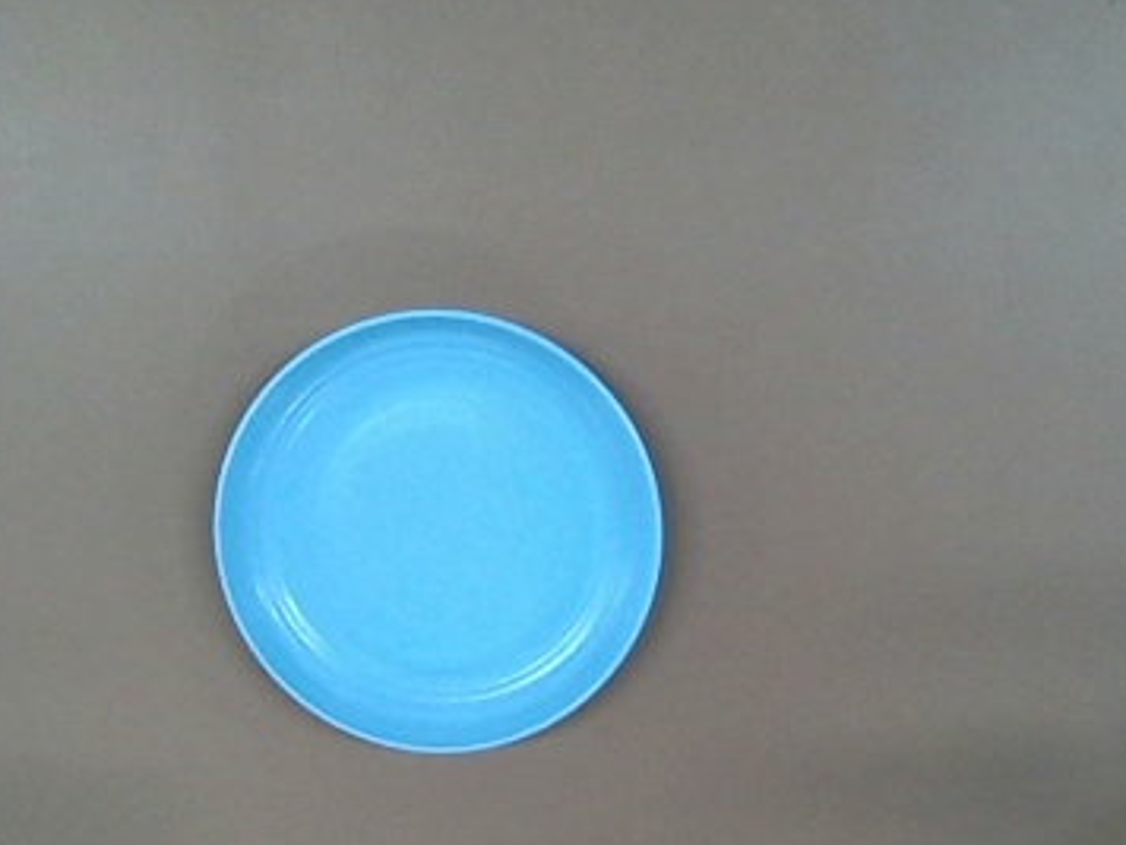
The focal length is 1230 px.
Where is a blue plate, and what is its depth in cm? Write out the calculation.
Location: (438, 498)
Edge pixels: (216, 531), (659, 531)
Apparent size = 659 - 216 = 443 px
Real size ≈ 20.0 cm
Distance = focal length · real size / apparent size = 1230 · 20.0 / 443 = 55.5 cm
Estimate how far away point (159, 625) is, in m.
0.58
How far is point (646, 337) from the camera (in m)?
0.55
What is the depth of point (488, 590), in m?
0.57
